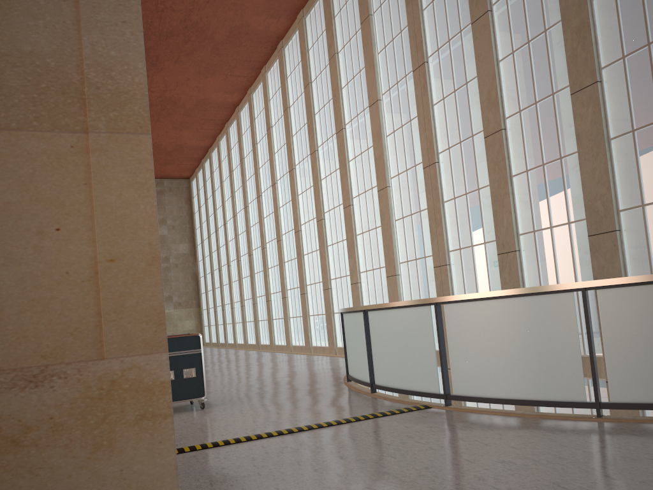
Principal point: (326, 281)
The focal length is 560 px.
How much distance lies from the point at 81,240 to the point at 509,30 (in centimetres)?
1459

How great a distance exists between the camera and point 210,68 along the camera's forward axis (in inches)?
1362

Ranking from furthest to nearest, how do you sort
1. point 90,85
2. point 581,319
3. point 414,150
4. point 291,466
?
point 414,150 → point 581,319 → point 291,466 → point 90,85

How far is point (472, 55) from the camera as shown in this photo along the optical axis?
1727cm

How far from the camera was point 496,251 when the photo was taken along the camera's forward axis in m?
16.9

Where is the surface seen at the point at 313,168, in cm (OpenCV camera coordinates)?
(-67, -579, 2887)

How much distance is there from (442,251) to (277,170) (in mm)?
17793

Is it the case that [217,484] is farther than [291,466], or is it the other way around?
[291,466]

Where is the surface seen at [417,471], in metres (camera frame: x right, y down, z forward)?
(0.92, 1.91, 5.70)

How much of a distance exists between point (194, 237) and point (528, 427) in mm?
54923

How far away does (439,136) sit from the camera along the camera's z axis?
19084 mm

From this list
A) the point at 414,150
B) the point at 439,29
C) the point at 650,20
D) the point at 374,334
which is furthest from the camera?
the point at 414,150

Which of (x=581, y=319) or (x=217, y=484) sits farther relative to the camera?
(x=581, y=319)

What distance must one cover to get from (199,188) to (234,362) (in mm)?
34822

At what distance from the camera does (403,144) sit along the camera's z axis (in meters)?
21.1

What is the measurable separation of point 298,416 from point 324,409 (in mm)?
635

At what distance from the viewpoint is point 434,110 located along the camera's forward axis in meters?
19.2

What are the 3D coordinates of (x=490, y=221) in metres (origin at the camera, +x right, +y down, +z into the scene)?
(4.95, -1.82, 17.01)

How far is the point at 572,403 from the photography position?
24.4 feet

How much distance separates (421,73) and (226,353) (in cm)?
1993

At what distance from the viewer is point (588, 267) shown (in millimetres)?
13858

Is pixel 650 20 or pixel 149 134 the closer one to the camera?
pixel 149 134

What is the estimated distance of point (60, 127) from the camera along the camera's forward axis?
509cm
